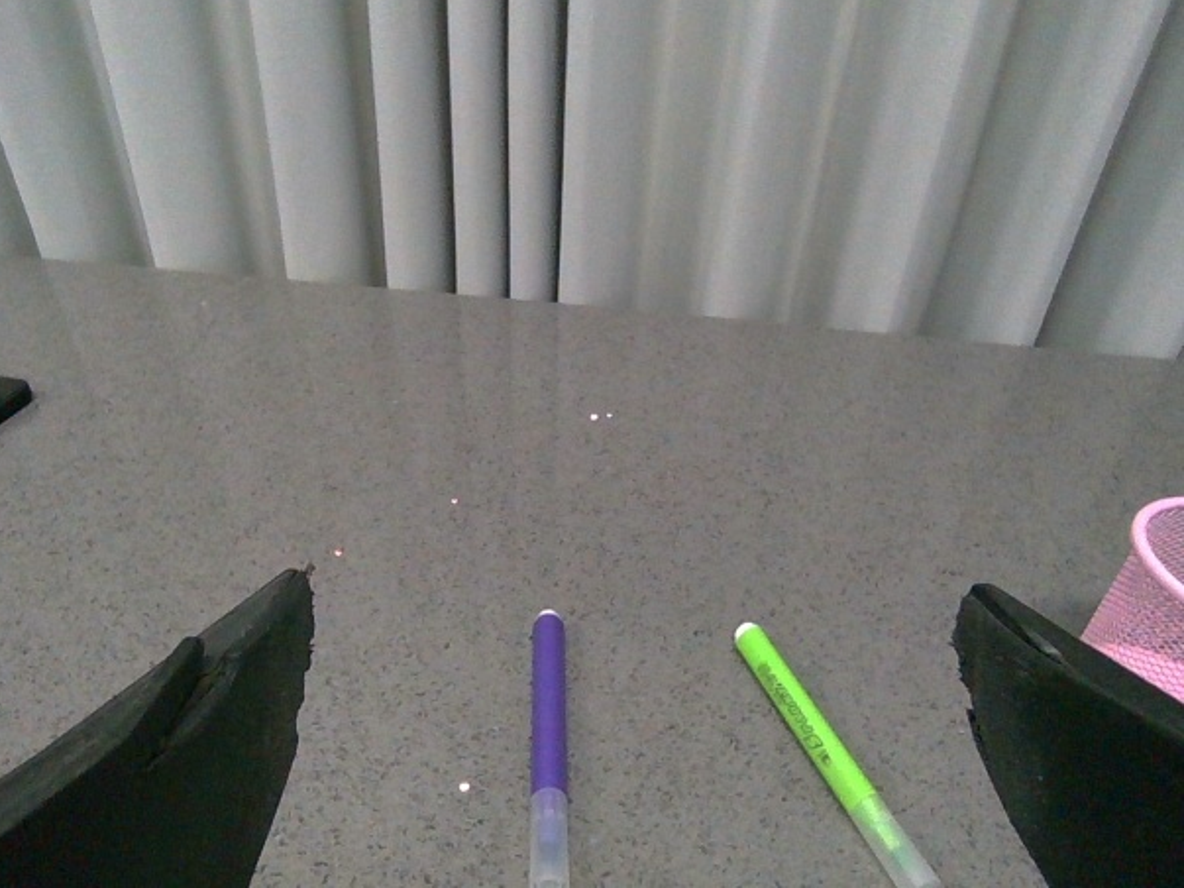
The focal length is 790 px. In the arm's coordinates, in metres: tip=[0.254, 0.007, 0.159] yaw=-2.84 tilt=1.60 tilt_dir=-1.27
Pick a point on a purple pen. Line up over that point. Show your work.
Purple pen: at (550, 733)
Where the gripper would land: below the picture
Error right in the picture: about -0.006 m
Error up in the picture: about 0.152 m
Picture right, in the arm's axes = (cos(yaw), sin(yaw)) = (cos(-2.84), sin(-2.84)) = (-0.955, -0.297)
Picture up, in the arm's axes = (-sin(yaw), cos(yaw)) = (0.297, -0.955)
Move = error right * picture right + error up * picture up = -0.006 * (-0.955, -0.297) + 0.152 * (0.297, -0.955) = (0.051, -0.143) m
New position = tip + move = (0.254, 0.007) + (0.051, -0.143) = (0.305, -0.136) m
Length of the move = sqrt(0.051^2 + (-0.143)^2) = 0.152 m
Lined up already (within 0.02 m)? 0.152 >= 0.02, so no
